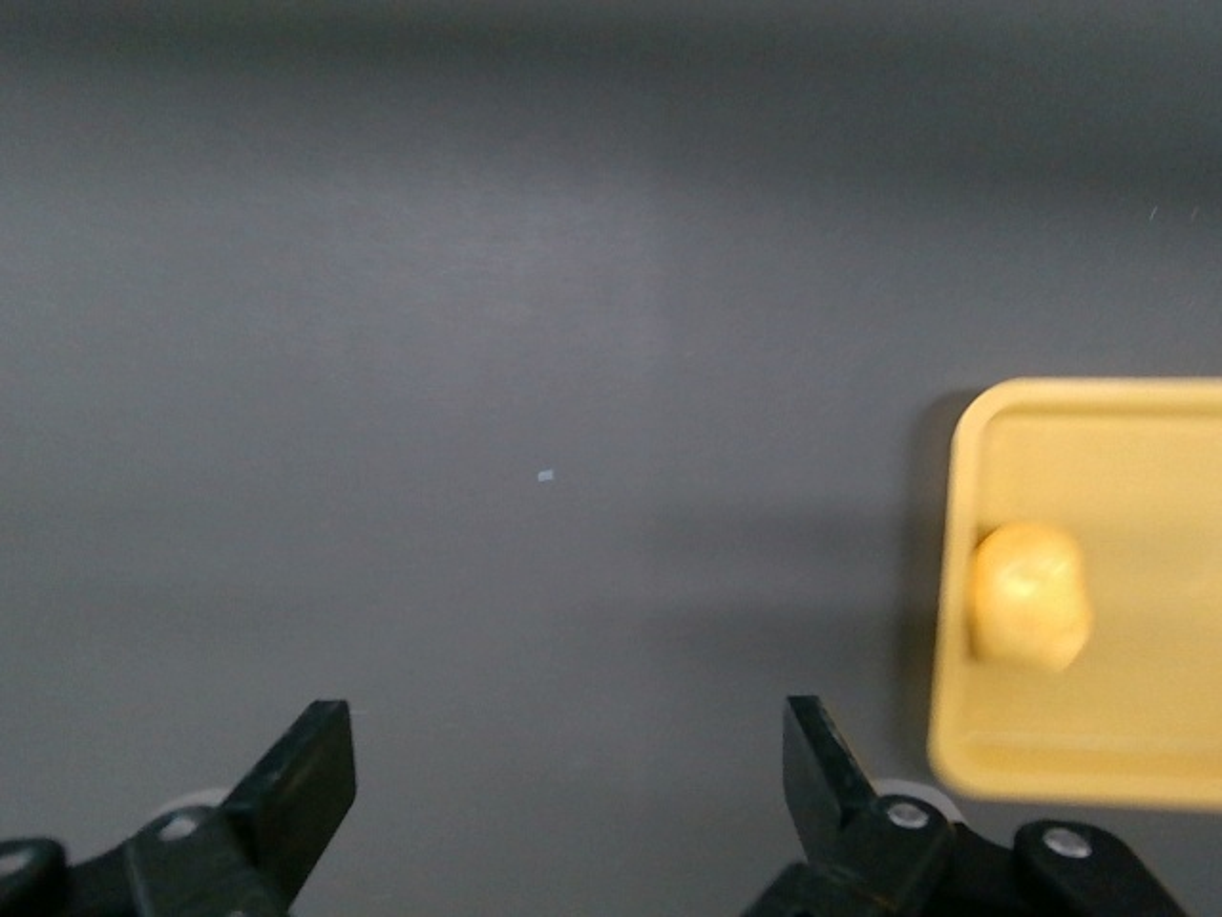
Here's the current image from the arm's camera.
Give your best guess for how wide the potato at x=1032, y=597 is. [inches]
I'd put it at 2.7 inches.
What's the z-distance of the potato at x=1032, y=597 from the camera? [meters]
I'd estimate 0.427 meters.
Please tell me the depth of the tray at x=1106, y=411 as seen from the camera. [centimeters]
It's roughly 44.8 centimeters from the lens.
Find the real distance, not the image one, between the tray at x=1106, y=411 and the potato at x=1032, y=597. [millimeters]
Somewhere around 126 millimeters.
